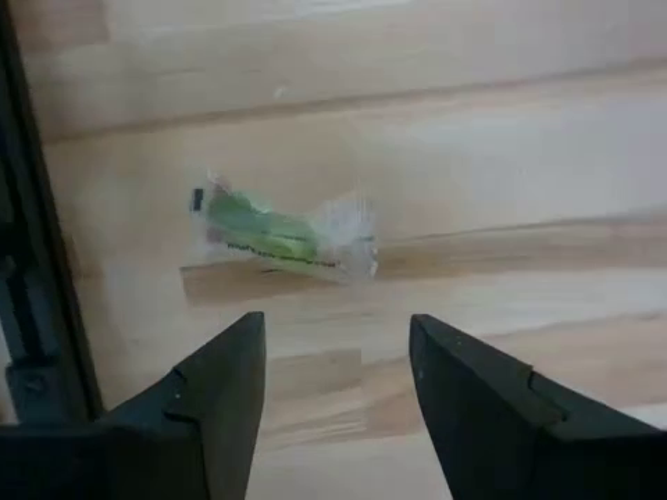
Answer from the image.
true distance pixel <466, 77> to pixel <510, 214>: 5.6 cm
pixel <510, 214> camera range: 18.3 cm
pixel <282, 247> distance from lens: 16.8 cm
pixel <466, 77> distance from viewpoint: 17.1 cm
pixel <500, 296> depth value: 19.0 cm
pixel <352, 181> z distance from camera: 17.5 cm
